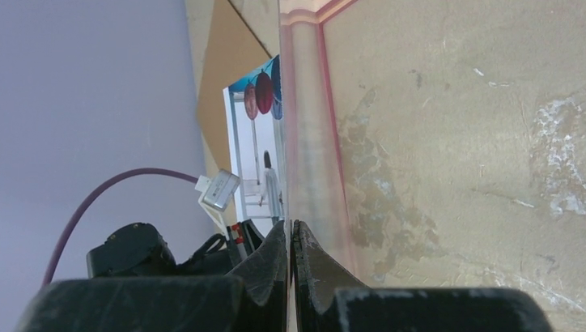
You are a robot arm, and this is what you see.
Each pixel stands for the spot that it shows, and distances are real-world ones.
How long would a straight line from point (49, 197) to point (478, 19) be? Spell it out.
seventy-eight centimetres
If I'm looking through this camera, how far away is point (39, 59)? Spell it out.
seventy centimetres
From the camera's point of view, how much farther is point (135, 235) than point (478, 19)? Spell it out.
eight centimetres
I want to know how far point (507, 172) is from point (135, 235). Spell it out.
thirty-two centimetres
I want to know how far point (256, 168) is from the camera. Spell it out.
fifty-nine centimetres
